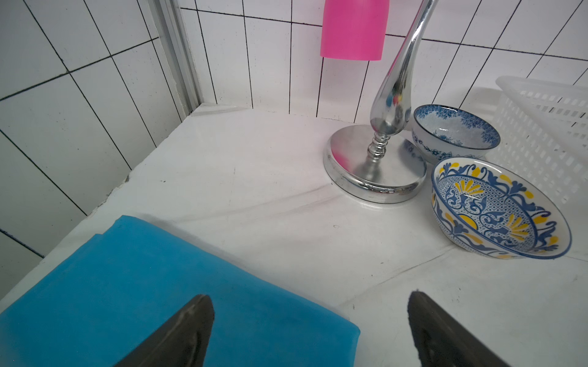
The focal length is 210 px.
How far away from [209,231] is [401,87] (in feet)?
0.814

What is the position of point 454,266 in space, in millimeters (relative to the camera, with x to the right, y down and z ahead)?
(156, 79, 211)

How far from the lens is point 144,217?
0.222m

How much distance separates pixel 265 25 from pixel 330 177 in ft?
0.837

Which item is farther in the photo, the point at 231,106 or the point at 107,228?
the point at 231,106

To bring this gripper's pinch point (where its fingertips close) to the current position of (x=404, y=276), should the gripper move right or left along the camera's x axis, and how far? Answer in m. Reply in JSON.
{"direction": "right", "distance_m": 0.099}

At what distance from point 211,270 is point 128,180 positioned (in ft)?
0.571

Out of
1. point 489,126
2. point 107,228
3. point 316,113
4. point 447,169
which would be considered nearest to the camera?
point 107,228

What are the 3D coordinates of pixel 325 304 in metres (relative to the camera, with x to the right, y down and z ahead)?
(0.021, 0.097, 0.178)

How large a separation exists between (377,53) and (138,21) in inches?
13.81

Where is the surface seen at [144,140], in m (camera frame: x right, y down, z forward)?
(-0.254, -0.065, 0.332)

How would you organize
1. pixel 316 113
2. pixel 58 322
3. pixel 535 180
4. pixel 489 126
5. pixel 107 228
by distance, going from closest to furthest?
pixel 58 322
pixel 107 228
pixel 535 180
pixel 489 126
pixel 316 113

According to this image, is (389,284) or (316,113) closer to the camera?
(389,284)

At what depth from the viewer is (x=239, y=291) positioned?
176mm

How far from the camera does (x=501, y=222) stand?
0.751ft

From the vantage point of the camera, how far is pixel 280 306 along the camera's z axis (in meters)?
0.171

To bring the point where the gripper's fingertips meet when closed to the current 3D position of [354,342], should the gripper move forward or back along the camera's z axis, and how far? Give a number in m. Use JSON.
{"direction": "forward", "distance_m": 0.062}

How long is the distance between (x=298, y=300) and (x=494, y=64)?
44.2cm

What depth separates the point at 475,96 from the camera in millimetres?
363

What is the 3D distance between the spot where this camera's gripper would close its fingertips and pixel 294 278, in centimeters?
10.0

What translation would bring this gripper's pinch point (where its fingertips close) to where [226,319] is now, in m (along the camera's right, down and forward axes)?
(-0.060, 0.050, 0.067)

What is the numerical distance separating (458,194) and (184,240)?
0.313 metres

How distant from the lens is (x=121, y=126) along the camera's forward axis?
0.993 feet

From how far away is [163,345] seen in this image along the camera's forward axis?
6.5 centimetres

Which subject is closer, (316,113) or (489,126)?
(489,126)

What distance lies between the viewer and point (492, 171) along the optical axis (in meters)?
0.237

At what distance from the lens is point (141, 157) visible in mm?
323
